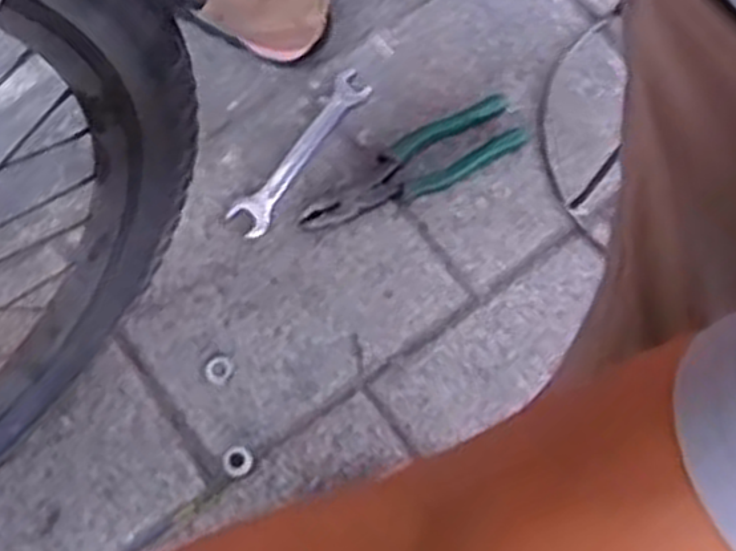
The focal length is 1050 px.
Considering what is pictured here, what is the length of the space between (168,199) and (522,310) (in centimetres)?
33.1

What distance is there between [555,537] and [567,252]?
628 mm

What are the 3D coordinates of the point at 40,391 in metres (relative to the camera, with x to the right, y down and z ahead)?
(-0.238, 0.083, 0.761)

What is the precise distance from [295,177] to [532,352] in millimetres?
238

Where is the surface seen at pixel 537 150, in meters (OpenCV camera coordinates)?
(0.143, -0.107, 0.899)

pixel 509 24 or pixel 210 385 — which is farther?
pixel 509 24

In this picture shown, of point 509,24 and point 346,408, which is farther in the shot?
point 509,24

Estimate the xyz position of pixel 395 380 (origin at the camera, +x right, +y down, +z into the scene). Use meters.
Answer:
(0.020, 0.081, 0.845)

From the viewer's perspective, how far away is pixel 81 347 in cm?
74.5

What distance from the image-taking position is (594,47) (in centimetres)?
94.3

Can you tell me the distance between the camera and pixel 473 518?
291 millimetres

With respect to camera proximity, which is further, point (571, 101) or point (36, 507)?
point (571, 101)

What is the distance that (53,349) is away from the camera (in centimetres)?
73.7

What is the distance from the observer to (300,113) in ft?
2.96

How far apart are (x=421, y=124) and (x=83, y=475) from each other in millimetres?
397

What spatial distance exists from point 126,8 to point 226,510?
453 mm

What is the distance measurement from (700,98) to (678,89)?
0.01 m

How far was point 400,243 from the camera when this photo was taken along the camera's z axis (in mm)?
877

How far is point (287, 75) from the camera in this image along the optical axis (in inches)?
35.82

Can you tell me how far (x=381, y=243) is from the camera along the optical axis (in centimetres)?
87.5

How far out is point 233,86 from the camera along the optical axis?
90.7 cm
